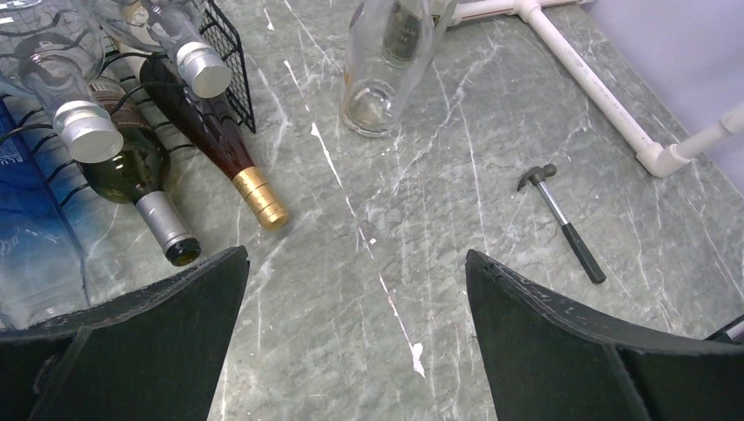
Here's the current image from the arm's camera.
Question: If the camera image were flipped horizontally, on which side of the wine bottle seen at (125, 179) would the gold cap seen at (272, 215) appear, left or right?
Answer: left

Question: If I rotate the picture 270 degrees clockwise, is the gripper above or below the wine bottle seen at (125, 179)?
Answer: above

Question: If I nudge the blue bottle seen at (42, 284) away from the gold cap seen at (272, 215), which way does it travel in the photo, right or left?
Answer: left

Question: Tapping the blue bottle seen at (42, 284) on its right edge sends it which way, away from the centre or toward the centre of the image?
Answer: away from the centre

Question: If a gradient fades the image to black at its top edge, which of the wine bottle seen at (125, 179) or the blue bottle seen at (42, 284) would be dimmed more?
Answer: the wine bottle

